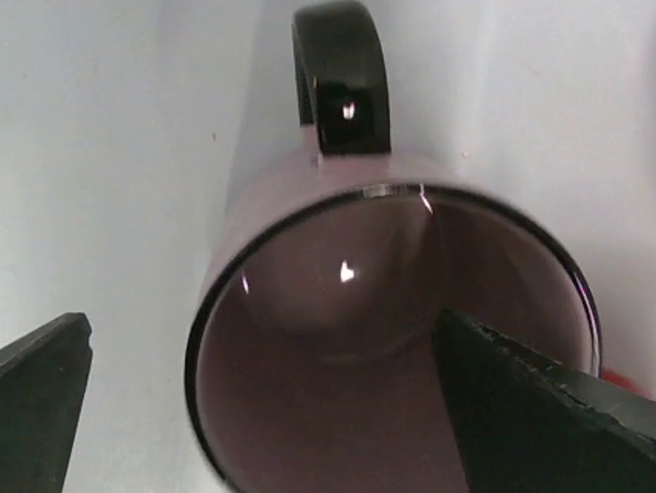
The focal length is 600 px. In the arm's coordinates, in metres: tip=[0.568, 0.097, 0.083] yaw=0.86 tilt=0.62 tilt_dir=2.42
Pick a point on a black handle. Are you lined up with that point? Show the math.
Black handle: at (341, 78)
Going straight down, the gripper lands at: (262, 265)
Offset right in the image: about 0.016 m
Offset up in the image: about 0.058 m
Image right, in the arm's axes = (cos(yaw), sin(yaw)) = (cos(0.86), sin(0.86)) = (0.652, 0.758)
Image up, in the arm's axes = (-sin(yaw), cos(yaw)) = (-0.758, 0.652)
Move = offset right * image right + offset up * image up = 0.016 * (0.652, 0.758) + 0.058 * (-0.758, 0.652) = (-0.034, 0.050) m
Goal = tip + move = (0.568, 0.097) + (-0.034, 0.050) = (0.534, 0.147) m
Length of the move = sqrt((-0.034)^2 + 0.050^2) = 0.060 m
Lined up (within 0.02 m)? 0.060 >= 0.02, so no
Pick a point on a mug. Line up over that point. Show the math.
Mug: at (352, 239)
Going straight down, the gripper lands at: (262, 265)
Offset right in the image: about 0.030 m
Offset up in the image: about 0.008 m
Image right, in the arm's axes = (cos(yaw), sin(yaw)) = (cos(0.86), sin(0.86)) = (0.652, 0.758)
Image up, in the arm's axes = (-sin(yaw), cos(yaw)) = (-0.758, 0.652)
Move = offset right * image right + offset up * image up = 0.030 * (0.652, 0.758) + 0.008 * (-0.758, 0.652) = (0.013, 0.028) m
Goal = tip + move = (0.568, 0.097) + (0.013, 0.028) = (0.581, 0.125) m
Length of the move = sqrt(0.013^2 + 0.028^2) = 0.031 m
Lined up before moving (within 0.02 m)? 0.031 >= 0.02, so no
